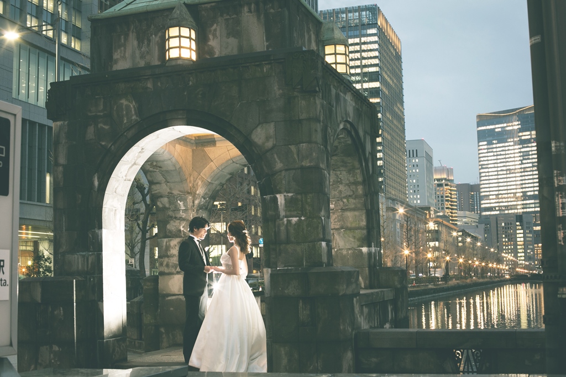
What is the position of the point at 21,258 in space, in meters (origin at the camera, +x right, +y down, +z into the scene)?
(-20.07, 5.39, 51.62)

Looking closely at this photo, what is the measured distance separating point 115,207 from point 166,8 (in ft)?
12.1

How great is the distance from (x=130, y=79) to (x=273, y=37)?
2.56m

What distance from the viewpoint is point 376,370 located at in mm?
10039

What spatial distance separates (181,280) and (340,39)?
19.9 feet

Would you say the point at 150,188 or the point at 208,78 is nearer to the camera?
the point at 208,78

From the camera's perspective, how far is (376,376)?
5684 millimetres

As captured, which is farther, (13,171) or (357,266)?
(357,266)

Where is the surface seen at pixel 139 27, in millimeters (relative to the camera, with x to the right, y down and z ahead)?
(-2623, -2952, 12289)

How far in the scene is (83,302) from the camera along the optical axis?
1119 cm

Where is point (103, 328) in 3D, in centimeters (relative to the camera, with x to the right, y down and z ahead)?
(-301, 235, 1127)

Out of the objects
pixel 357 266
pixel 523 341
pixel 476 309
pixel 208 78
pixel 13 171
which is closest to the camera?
pixel 13 171

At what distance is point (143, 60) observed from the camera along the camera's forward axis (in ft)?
40.0

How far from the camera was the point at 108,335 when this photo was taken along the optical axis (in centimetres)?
1136

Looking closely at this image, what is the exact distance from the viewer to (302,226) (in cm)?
1036

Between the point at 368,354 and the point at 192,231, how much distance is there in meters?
3.36

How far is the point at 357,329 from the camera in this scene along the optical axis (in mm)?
10367

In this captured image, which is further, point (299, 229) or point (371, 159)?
point (371, 159)

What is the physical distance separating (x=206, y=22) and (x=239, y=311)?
17.0 ft

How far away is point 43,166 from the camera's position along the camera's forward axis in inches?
1944

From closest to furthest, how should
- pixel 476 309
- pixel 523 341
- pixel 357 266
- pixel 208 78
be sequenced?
pixel 523 341, pixel 208 78, pixel 357 266, pixel 476 309

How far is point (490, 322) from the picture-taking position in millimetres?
26656

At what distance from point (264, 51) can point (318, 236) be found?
3.22m
